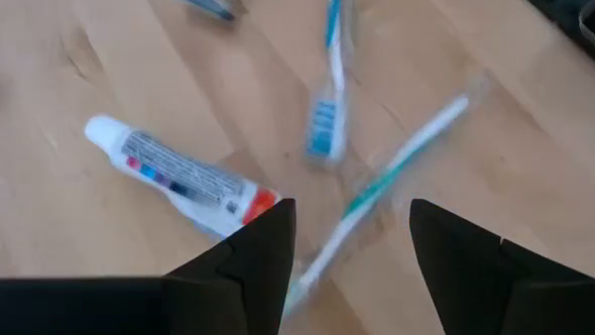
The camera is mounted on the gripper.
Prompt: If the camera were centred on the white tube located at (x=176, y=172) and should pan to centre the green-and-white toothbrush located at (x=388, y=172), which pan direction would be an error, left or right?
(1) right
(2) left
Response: (2)

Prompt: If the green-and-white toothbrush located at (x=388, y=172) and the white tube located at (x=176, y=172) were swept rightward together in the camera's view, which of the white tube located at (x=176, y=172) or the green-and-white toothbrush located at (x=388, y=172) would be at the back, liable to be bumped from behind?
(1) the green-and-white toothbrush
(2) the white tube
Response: (2)

